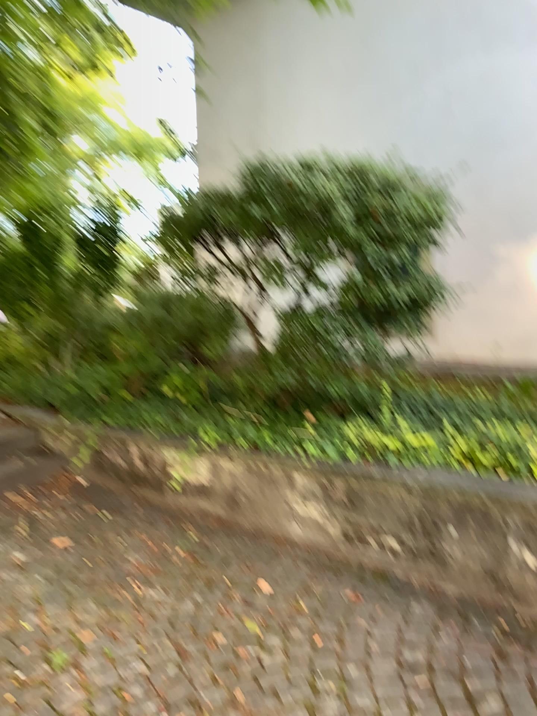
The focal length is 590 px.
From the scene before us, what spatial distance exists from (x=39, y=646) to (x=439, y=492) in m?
1.65

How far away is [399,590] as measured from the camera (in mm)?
2500

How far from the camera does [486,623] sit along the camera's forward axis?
2223 mm

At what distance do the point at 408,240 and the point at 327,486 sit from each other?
48.7 inches

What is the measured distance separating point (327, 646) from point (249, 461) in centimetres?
123

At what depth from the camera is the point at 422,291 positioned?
2859mm

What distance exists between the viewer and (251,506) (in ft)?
10.5

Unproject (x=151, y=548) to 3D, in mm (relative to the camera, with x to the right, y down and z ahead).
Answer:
(-592, 1008, 3021)

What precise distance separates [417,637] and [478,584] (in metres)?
0.35

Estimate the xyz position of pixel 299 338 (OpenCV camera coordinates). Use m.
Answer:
(0.17, -0.06, 3.20)

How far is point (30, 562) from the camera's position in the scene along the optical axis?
2.88 m

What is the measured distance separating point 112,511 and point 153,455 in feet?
1.46

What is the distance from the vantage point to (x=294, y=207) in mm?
2996

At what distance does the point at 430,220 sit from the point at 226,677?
2156 mm

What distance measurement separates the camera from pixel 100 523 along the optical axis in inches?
132

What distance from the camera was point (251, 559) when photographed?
2863mm

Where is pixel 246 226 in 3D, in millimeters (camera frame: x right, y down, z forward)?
(-117, -682, 3277)

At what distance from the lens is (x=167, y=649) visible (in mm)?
2160
